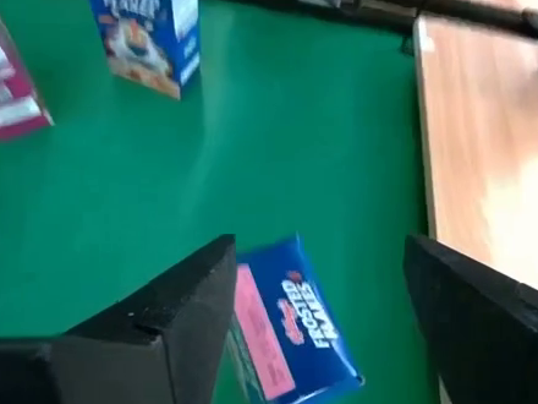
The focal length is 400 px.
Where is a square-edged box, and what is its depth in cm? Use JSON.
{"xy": [143, 0], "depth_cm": 28.9}
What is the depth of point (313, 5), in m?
0.440
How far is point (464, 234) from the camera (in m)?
0.296
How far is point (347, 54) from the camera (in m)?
0.432
